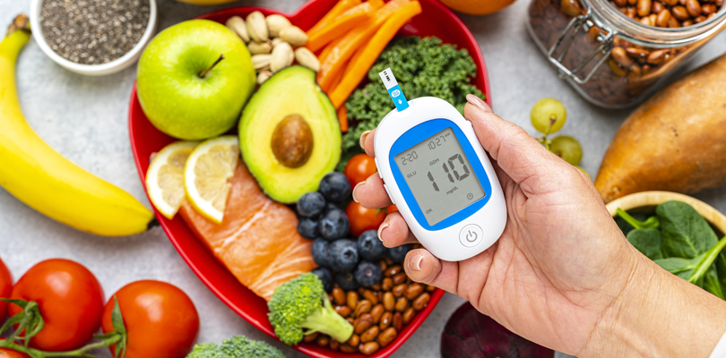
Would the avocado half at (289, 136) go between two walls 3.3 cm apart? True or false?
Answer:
false
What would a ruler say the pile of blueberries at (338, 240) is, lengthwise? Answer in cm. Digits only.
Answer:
7.4
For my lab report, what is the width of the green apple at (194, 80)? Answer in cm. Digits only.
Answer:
8.1
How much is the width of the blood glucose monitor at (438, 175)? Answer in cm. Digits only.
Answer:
5.8
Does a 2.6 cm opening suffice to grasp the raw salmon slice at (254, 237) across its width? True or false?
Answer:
false
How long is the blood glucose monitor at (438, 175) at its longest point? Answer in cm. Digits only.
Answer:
11.3
